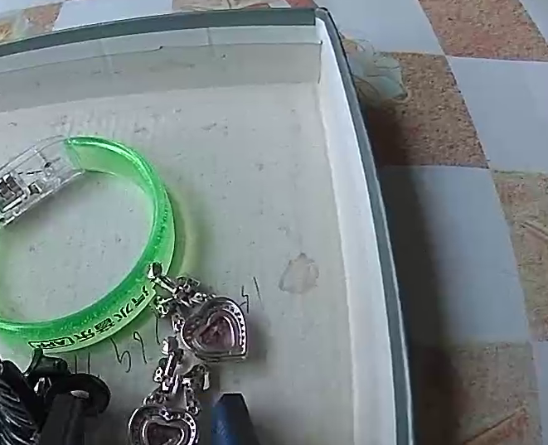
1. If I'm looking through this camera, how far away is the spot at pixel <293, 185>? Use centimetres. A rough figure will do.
Its depth is about 17 centimetres.
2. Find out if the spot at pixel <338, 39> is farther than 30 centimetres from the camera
nope
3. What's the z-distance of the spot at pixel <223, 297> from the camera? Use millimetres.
140 millimetres, roughly.
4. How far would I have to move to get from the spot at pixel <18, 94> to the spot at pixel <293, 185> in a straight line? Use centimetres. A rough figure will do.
Roughly 12 centimetres in a straight line.
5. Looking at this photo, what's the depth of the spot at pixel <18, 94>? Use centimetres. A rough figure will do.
Depth: 19 centimetres.
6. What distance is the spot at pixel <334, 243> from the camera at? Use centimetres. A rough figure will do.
The depth is 16 centimetres.
